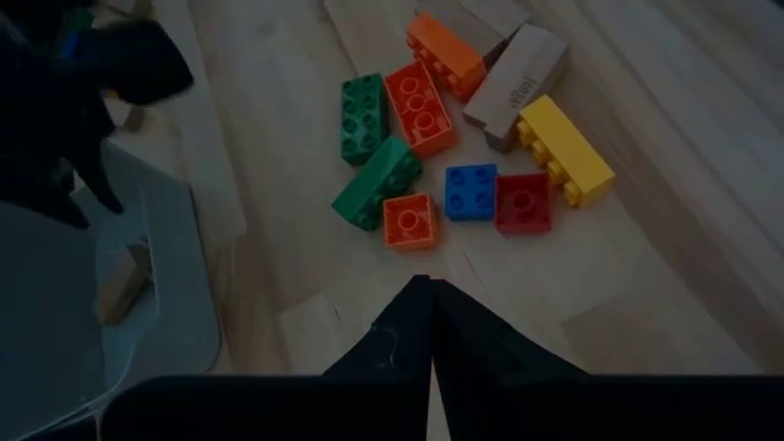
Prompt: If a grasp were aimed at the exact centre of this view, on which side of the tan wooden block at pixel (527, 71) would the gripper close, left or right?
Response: left

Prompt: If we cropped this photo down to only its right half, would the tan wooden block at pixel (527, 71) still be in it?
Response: yes

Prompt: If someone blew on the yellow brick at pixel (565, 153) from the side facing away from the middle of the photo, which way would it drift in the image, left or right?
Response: left

